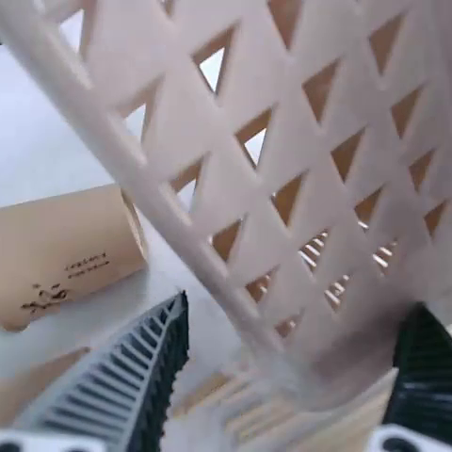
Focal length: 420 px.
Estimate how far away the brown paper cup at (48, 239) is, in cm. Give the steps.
Real span: about 6.2 cm
Edge pixels: (41, 198), (61, 303)
Apparent span = sqrt((61 - 41)^2 + (303 - 198)^2) = 107 px
Depth = focal length * real span / apparent span = 420 * 6.2 / 107 = 24.3 cm
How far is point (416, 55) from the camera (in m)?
0.089
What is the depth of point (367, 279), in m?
0.112
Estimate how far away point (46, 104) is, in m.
0.334
